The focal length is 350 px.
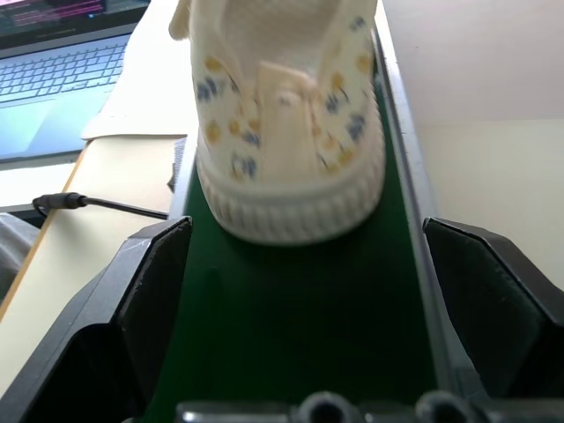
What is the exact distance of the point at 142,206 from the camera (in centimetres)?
22.1

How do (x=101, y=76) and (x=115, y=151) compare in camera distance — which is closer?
(x=115, y=151)

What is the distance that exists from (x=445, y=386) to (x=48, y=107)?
1.672ft

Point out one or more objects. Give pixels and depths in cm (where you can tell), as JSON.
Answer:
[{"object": "cream shoe", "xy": [287, 122], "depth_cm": 10.5}, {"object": "green belt", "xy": [300, 326]}]

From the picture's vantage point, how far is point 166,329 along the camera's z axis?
77 mm

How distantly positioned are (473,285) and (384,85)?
9.4 centimetres

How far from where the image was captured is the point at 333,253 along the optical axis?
11.3 centimetres

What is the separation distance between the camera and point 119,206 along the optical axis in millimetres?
218

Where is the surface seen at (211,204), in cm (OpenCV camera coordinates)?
(-2.4, -0.3, 11.9)

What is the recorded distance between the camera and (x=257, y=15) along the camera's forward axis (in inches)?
4.30

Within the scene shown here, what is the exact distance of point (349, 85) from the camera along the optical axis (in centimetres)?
10.6

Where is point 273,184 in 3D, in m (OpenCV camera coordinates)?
(-0.002, -0.008, 0.106)

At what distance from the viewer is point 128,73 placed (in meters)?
0.301

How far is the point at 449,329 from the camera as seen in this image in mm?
94

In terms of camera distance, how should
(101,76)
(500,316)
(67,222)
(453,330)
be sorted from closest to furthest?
(500,316)
(453,330)
(67,222)
(101,76)

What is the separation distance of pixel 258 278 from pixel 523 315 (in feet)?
0.236

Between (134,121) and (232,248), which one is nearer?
(232,248)

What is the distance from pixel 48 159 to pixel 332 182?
38.2 cm
